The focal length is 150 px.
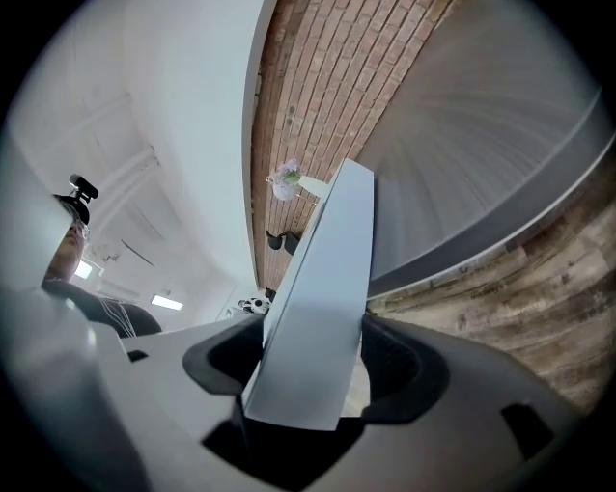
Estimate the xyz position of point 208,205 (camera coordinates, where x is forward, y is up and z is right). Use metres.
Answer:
(1.492, 0.470, -1.171)

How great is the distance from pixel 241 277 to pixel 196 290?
6.198ft

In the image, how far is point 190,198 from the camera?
1512 millimetres

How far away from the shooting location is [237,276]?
3.743 metres

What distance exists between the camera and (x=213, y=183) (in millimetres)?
1153

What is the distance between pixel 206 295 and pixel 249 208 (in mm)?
4163

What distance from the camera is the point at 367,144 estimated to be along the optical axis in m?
0.601

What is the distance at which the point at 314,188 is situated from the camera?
0.683 meters

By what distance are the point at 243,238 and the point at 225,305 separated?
3404 millimetres

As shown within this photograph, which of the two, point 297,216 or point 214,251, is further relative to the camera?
point 214,251

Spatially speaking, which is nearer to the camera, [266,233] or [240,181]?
[240,181]

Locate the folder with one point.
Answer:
[327,280]

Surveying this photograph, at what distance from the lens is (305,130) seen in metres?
0.715

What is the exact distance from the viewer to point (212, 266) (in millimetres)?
4256

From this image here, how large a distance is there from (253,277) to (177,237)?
6.054ft

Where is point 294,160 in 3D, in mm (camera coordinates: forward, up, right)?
(644, 412, -63)

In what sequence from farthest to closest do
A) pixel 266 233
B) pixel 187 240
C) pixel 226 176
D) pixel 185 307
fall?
pixel 185 307 → pixel 187 240 → pixel 266 233 → pixel 226 176

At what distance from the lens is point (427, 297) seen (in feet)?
2.409
